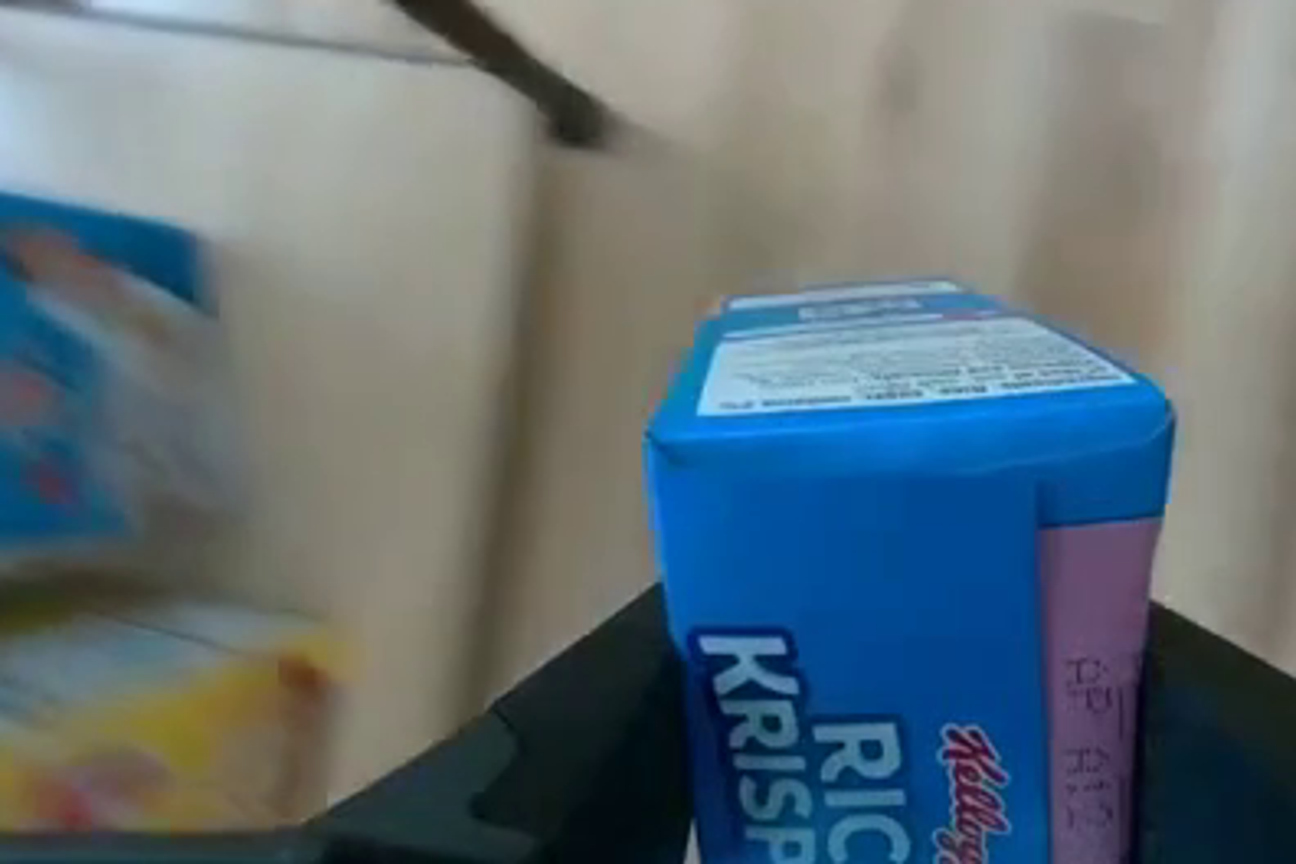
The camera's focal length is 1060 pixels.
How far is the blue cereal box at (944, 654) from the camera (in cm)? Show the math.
Actual size ≈ 3.5 cm
Opposite edges: (685, 654), (1140, 654)
Size in the image = 1140 - 685 = 455 px
Depth = focal length * actual size / size in the image = 1060 * 3.5 / 455 = 8.2 cm
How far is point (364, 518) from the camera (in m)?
0.267
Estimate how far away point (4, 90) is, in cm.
27.9
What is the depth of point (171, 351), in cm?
25.4
